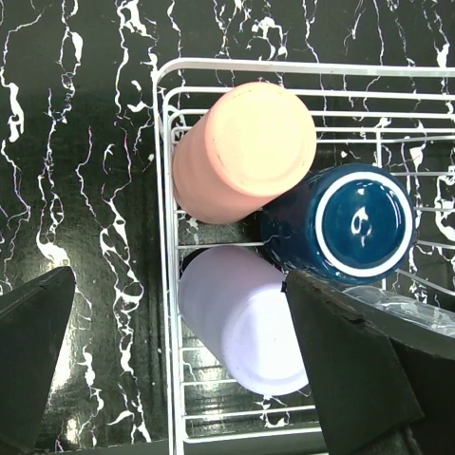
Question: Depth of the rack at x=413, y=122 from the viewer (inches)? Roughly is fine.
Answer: The depth is 15 in.

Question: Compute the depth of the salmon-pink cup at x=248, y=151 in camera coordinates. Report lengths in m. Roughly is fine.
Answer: 0.19 m.

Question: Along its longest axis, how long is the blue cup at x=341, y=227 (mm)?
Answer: It's about 110 mm long.

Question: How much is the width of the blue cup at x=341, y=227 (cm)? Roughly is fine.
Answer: I'd say 8 cm.

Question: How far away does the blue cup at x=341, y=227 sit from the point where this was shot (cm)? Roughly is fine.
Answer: Its depth is about 24 cm.

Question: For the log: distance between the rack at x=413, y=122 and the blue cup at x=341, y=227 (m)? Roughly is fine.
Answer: Estimated: 0.21 m.

